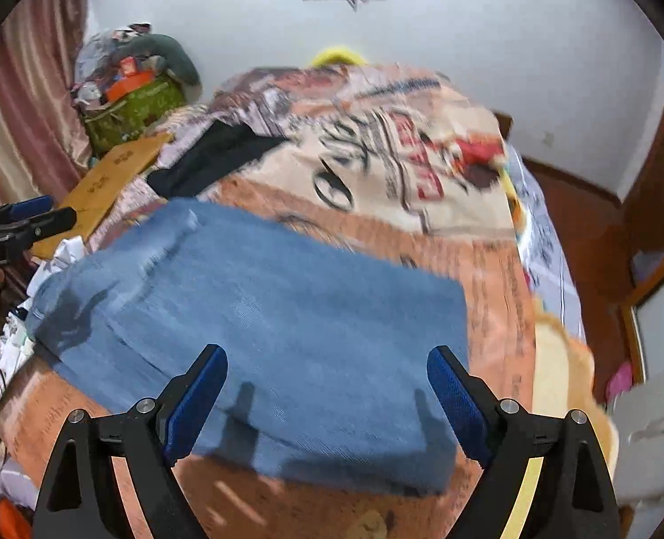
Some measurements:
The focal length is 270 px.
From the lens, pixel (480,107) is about 44 cm away.
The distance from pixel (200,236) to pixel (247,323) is 11 cm.
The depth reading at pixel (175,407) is 6 cm.
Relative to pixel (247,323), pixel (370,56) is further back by 93 cm.
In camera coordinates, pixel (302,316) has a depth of 18 cm.
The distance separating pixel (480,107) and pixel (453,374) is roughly 59 cm.
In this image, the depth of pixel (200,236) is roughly 23 cm.
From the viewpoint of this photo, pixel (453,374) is 9 cm away.
